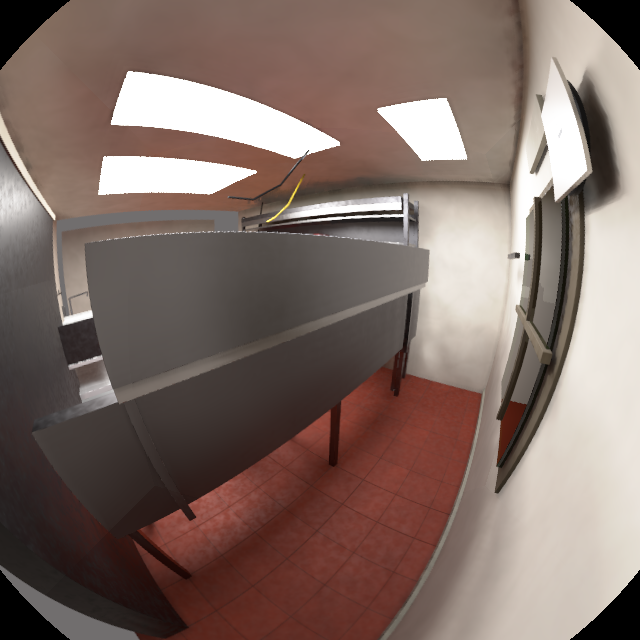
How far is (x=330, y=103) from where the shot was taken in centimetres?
122.7

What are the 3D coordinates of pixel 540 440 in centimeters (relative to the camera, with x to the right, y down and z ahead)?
(71.0, 38.8, 48.9)

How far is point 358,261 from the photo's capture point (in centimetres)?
110.7

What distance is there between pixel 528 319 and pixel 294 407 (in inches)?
50.68

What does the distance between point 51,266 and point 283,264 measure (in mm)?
2763

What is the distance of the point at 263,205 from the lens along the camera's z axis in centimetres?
499.7

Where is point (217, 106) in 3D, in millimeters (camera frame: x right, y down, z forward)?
(-688, -1432, 1094)

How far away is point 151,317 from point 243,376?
53.5 centimetres

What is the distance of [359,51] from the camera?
67.4cm

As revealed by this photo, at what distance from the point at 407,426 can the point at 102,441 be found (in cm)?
279.6

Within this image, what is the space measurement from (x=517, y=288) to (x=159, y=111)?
3.139 metres

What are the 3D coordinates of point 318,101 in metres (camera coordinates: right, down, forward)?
(-0.010, -1.493, 1.202)

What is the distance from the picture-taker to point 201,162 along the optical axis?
209.9 centimetres

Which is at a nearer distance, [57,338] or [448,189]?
[57,338]

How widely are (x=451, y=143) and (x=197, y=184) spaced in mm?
3203

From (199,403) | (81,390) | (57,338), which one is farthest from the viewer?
(81,390)

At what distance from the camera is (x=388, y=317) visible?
2.027 metres

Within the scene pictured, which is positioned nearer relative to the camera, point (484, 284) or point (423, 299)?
point (484, 284)

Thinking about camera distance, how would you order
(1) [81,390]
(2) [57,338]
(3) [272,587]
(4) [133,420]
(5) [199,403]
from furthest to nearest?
(1) [81,390] → (2) [57,338] → (3) [272,587] → (5) [199,403] → (4) [133,420]

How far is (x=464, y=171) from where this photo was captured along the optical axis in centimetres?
219.2

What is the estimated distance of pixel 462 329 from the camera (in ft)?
10.029

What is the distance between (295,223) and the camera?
3.762m

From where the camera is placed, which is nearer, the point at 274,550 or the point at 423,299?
the point at 274,550
